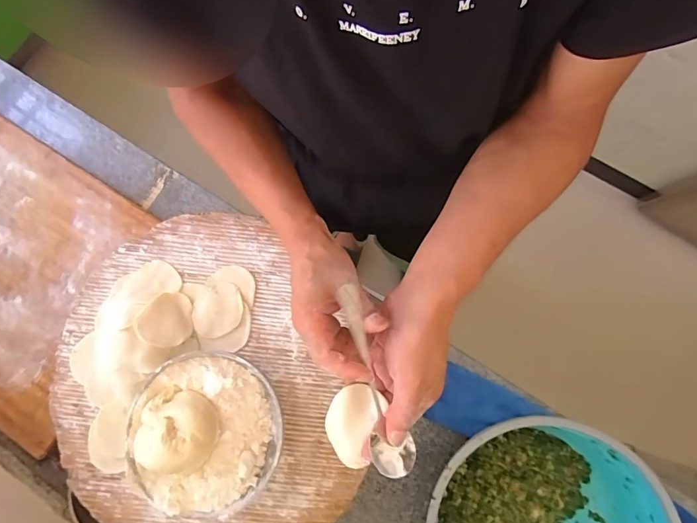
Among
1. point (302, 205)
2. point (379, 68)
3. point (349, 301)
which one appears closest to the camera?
point (379, 68)

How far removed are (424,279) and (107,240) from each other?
0.543m

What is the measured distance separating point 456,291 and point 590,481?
45.1cm

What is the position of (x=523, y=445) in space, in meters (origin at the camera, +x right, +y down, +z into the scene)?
(0.242, 0.253, 0.589)

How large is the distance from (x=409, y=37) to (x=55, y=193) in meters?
0.662

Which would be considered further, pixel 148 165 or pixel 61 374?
pixel 148 165

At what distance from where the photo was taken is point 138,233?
2.137 ft

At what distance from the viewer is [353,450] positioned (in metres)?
0.387

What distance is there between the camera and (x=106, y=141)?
0.709 meters

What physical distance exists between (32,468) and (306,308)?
22.36 inches

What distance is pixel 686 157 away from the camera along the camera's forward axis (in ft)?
3.606

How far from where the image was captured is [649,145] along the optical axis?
1.168 metres

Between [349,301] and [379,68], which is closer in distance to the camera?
[379,68]

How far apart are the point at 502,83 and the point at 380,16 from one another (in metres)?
0.118

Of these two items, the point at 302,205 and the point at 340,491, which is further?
the point at 340,491

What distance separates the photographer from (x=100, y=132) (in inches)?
28.07

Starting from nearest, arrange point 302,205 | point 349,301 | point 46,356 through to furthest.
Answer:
point 349,301, point 302,205, point 46,356

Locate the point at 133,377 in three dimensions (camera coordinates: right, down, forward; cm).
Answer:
(-26.9, 14.3, 51.0)

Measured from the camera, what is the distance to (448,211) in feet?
1.307

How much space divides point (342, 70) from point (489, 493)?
550 mm

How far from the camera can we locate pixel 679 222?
4.427 ft

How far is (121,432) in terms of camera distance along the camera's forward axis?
51.4 cm

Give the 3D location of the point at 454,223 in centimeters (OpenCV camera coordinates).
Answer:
(9.7, -3.6, 38.1)
